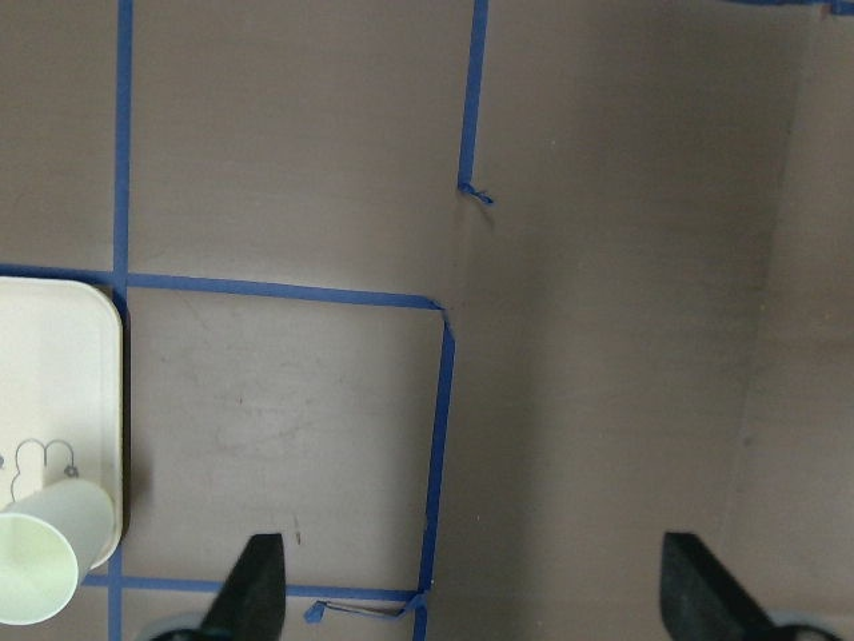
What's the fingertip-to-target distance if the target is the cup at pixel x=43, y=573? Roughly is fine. ~0.41 metres.
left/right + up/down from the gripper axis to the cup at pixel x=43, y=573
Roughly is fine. 0.29 metres left; 0.15 metres down.
